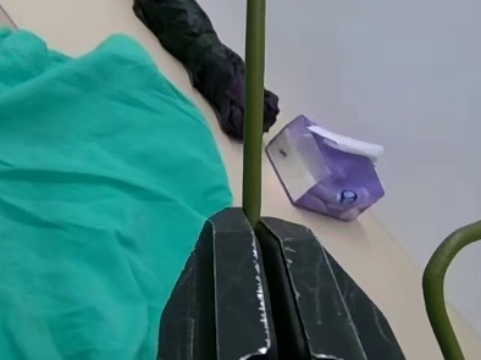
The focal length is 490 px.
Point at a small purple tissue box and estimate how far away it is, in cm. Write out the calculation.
Pixel: (322, 171)
Edge pixels: (309, 208), (339, 136)
Size in the image = sqrt((339 - 309)^2 + (208 - 136)^2) = 78 px
True size ≈ 8.4 cm
Depth = focal length * true size / size in the image = 490 * 8.4 / 78 = 52.8 cm
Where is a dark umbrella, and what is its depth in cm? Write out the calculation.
Pixel: (165, 6)
Edge pixels: (168, 51), (209, 20)
Size in the image = sqrt((209 - 168)^2 + (51 - 20)^2) = 51 px
True size ≈ 6.0 cm
Depth = focal length * true size / size in the image = 490 * 6.0 / 51 = 57.6 cm
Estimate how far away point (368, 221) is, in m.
0.636
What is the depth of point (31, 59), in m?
0.347
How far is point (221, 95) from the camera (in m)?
0.527
